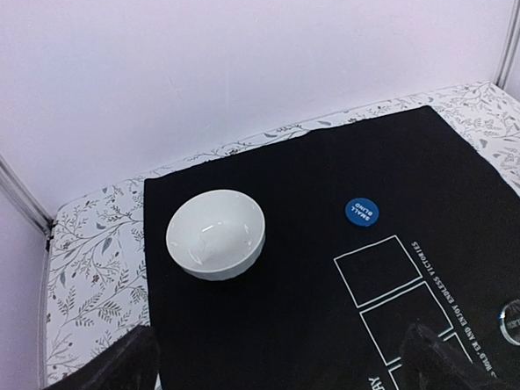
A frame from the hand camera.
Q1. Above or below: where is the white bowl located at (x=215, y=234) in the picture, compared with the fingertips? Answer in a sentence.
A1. The white bowl located at (x=215, y=234) appears above the fingertips in the picture.

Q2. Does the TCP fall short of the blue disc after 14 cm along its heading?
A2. yes

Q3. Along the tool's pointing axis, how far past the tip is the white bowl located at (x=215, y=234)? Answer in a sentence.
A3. The forward distance from the fingertips along the gripper's pointing direction to the white bowl is 26.0 cm.

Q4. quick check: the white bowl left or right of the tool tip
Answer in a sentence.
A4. The side of the gripper that the white bowl is on is the left.

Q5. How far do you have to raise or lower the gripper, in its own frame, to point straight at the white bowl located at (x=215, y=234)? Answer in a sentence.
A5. The up/down move of the end effector in its own frame that lines it up with the white bowl located at (x=215, y=234) is 12.5 cm down.

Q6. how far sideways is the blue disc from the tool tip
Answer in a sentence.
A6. The sideways correction needed to align the end effector with the blue disc is 11.8 cm right.

